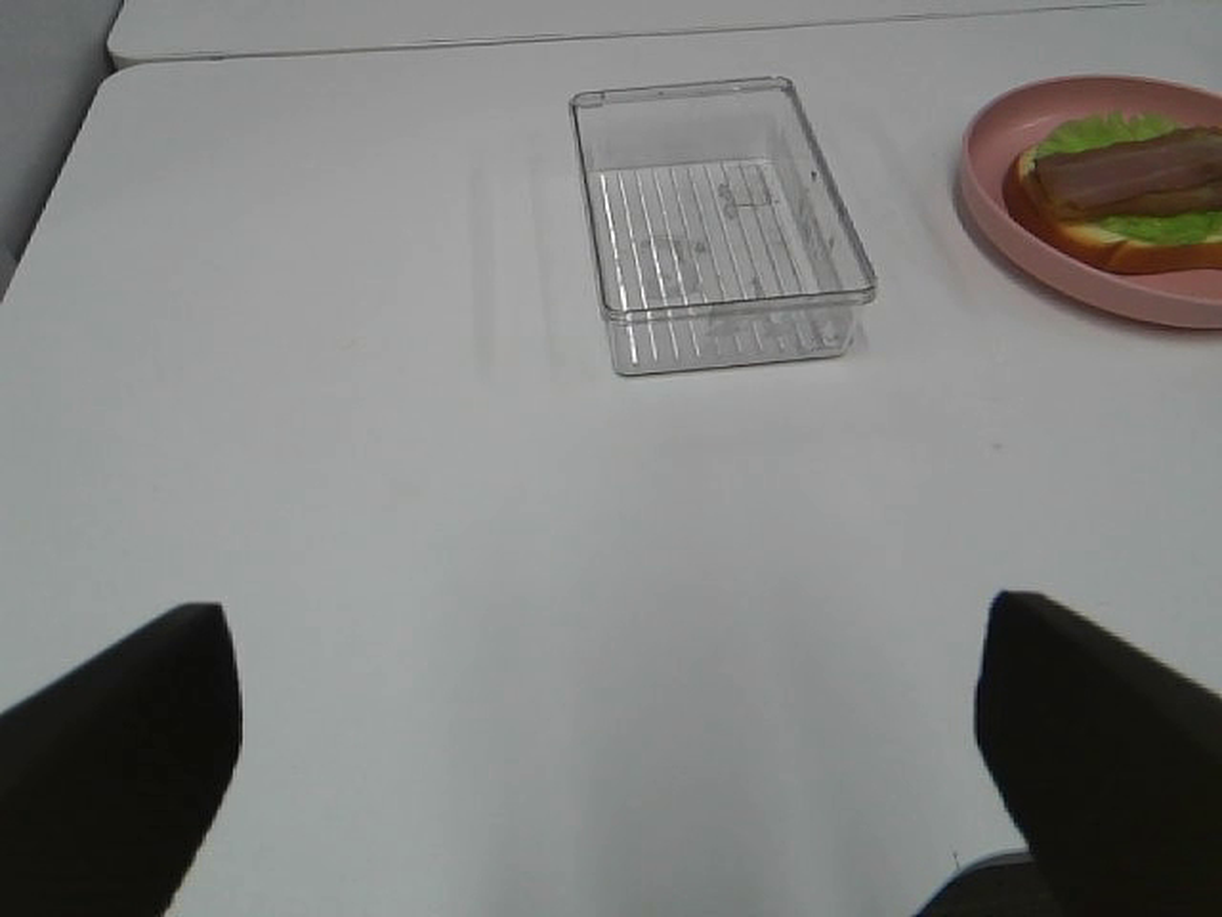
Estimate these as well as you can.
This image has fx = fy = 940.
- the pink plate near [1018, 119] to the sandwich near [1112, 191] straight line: 0.108m
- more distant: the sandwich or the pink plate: the pink plate
